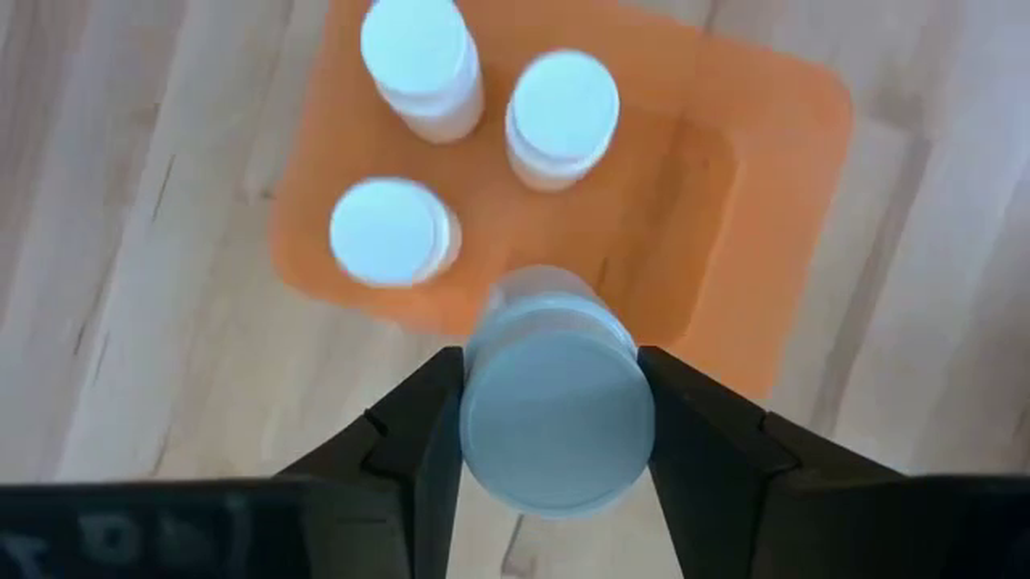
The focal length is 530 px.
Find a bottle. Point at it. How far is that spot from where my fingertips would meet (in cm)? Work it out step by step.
Where the fingertips would meet: at (562, 377), depth ≈ 10.9 cm
Bottle: at (557, 414), depth ≈ 9.1 cm
Forward = object depth - fingertip depth = 9.1 - 10.9 = -1.8 cm
Right of the fingertips ≈ -0.3 cm
Down from the fingertips ≈ 0.3 cm
Distance = √(forward² + right² + down²) = √((-1.8)² + (-0.3)² + 0.3²) = 1.8 cm
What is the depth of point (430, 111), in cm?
18.9
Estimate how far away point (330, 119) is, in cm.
24.3
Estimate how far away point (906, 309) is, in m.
0.250
